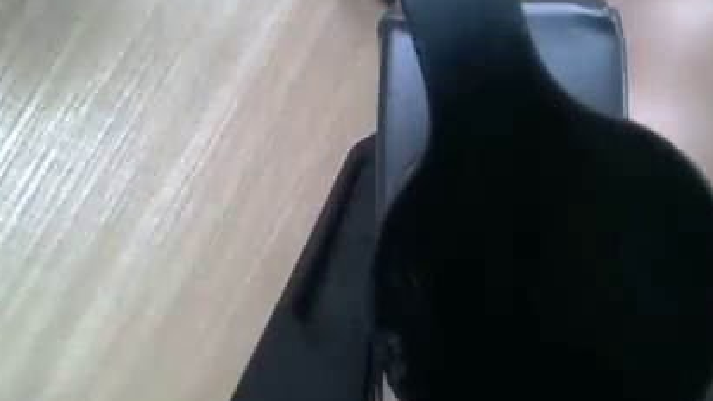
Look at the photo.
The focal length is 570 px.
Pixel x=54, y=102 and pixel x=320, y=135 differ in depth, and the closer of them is pixel x=54, y=102.
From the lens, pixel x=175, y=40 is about 0.284 meters away.
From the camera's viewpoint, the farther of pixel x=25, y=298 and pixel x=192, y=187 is pixel x=192, y=187.
